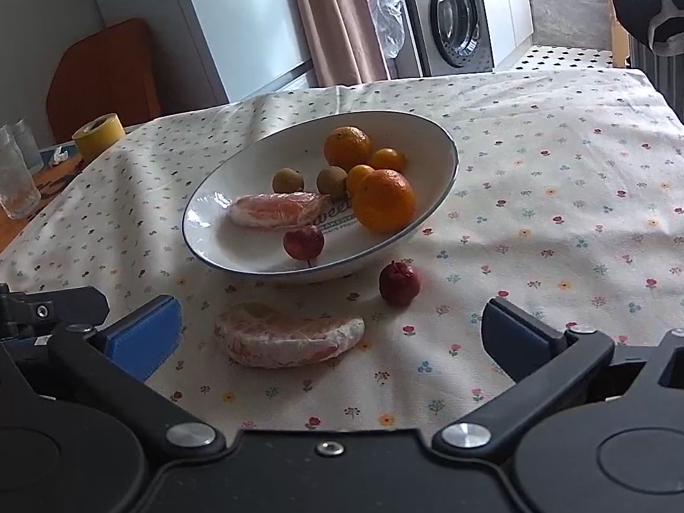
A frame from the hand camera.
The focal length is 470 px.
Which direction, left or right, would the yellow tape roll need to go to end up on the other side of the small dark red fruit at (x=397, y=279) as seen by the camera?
Right.
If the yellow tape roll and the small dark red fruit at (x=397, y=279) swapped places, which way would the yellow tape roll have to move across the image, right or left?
Right.
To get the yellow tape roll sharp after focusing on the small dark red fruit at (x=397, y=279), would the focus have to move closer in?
No.
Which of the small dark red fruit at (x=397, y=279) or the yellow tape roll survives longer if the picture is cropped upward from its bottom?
The yellow tape roll.
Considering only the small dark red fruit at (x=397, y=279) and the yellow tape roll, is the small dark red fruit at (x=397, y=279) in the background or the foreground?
The foreground.
